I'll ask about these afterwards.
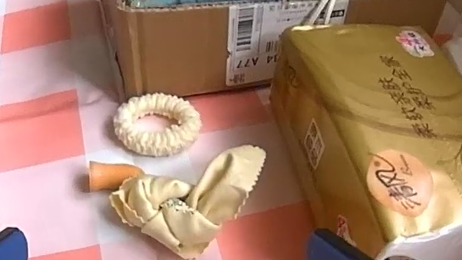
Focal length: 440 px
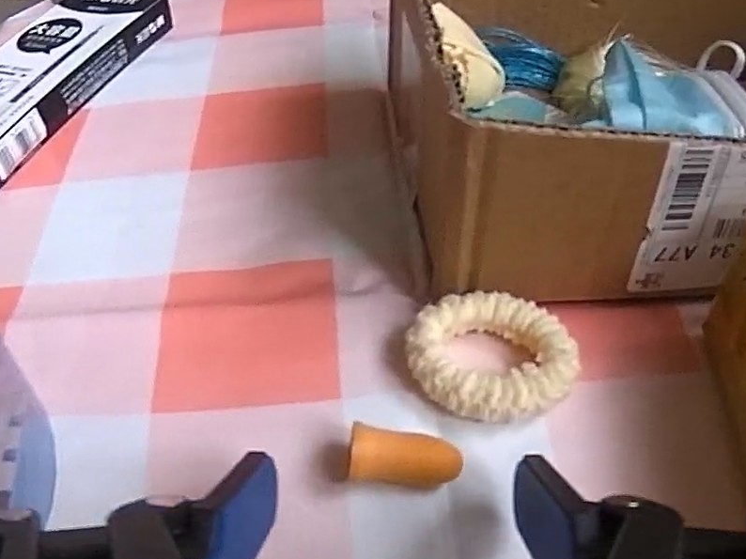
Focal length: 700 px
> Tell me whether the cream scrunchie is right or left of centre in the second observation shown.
Right
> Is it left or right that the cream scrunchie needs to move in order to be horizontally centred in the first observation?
Right
